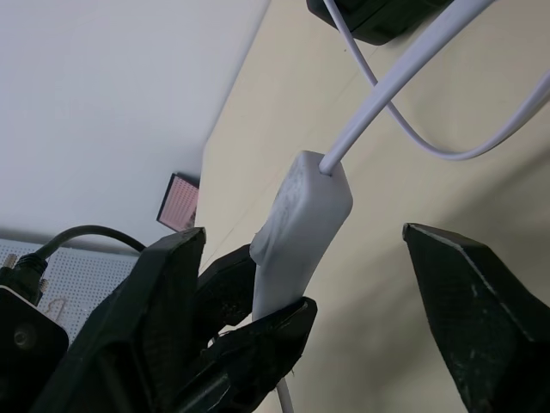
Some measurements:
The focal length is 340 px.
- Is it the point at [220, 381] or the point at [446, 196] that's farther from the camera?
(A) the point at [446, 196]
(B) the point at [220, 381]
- (A) the point at [446, 196]
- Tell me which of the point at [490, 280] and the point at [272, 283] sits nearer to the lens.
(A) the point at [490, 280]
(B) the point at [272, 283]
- (A) the point at [490, 280]
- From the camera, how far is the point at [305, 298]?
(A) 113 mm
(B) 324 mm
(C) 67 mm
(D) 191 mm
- (A) 113 mm
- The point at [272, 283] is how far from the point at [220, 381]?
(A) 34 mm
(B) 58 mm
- (A) 34 mm
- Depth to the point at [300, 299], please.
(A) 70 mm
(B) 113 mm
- (B) 113 mm
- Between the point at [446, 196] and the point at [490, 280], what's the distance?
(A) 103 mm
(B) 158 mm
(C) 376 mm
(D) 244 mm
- (A) 103 mm
